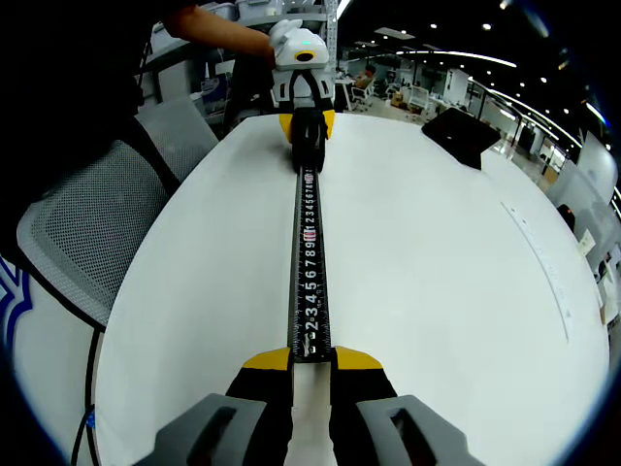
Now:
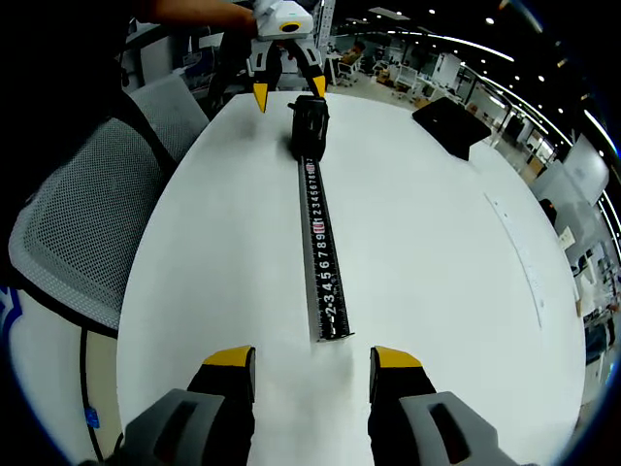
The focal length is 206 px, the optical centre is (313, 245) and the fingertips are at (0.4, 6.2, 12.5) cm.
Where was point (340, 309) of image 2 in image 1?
[322, 324]
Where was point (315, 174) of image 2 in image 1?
[313, 183]
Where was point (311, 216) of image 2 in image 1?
[303, 223]
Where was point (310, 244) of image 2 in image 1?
[297, 252]
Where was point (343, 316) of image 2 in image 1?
[325, 333]
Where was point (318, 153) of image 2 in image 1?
[318, 164]
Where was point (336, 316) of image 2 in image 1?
[317, 332]
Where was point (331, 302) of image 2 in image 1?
[313, 316]
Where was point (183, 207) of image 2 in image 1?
[185, 220]
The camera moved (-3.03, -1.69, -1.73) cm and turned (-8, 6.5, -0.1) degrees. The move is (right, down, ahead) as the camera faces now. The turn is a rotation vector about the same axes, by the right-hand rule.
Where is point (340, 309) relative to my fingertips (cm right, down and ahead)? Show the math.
Match in image 1: (322, 324)
Lens distortion: small
With the camera's turn undone = (322, 324) rotated by (8, -6.5, 0.1) degrees = (299, 293)
Parallax in x = 299 − 340 = -41 px
Pixels from centre = 299 − 313 = -14 px
Depth = (focal length × move right − pixels from centre × move ahead) / parallax = (206 × (-3.03) − (-14) × (-1.73)) / (-41) = (-624.18 − 24.22) / (-41) = -648.4 / (-41) = 15.8 cm
Right of the camera ≈ 2.1 cm
Down from the camera ≈ 5.1 cm
From the fingertips = (right, down, depth) − fingertips = (2.1, 5.1, 15.8) − (0.4, 6.2, 12.5) = (1.7, -1.1, 3.3) cm
Would the fingertips close on that exact spot? no
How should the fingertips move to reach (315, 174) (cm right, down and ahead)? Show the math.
Match in image 1: (313, 183)
Lens distortion: small
With the camera's turn undone = (313, 183) rotated by (8, -6.5, 0.1) degrees = (289, 149)
Parallax in x = 289 − 315 = -26 px
Pixels from centre = 289 − 313 = -24 px
Depth = (focal length × move right − pixels from centre × move ahead) / parallax = (206 × (-3.03) − (-24) × (-1.73)) / (-26) = (-624.18 − 41.52) / (-26) = -665.7 / (-26) = 25.6 cm
Right of the camera ≈ 0.3 cm
Down from the camera ≈ -9.3 cm
From the fingertips = (right, down, depth) − fingertips = (0.3, -9.3, 25.6) − (0.4, 6.2, 12.5) = (-0.1, -15.5, 13.1) cm
Would the fingertips close on that exact spot? no
